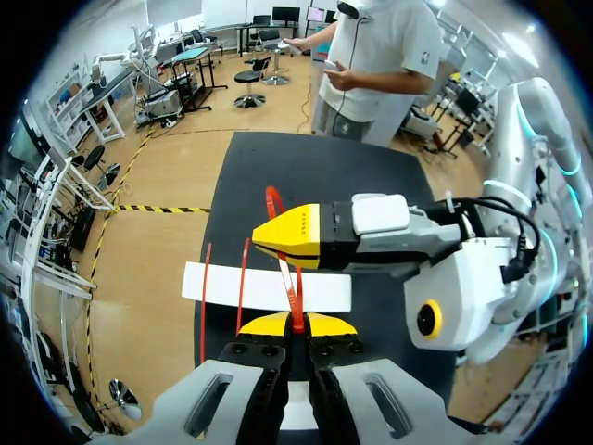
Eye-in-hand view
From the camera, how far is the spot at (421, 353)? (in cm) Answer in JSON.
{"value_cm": 35.5}
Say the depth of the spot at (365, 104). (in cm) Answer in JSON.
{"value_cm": 61.0}
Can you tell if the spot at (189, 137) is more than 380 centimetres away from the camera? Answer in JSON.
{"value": false}
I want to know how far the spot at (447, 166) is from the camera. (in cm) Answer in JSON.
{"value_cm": 191.8}
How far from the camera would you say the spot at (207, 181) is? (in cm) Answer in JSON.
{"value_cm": 138.2}
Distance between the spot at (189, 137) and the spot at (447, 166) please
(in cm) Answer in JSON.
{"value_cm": 301.1}
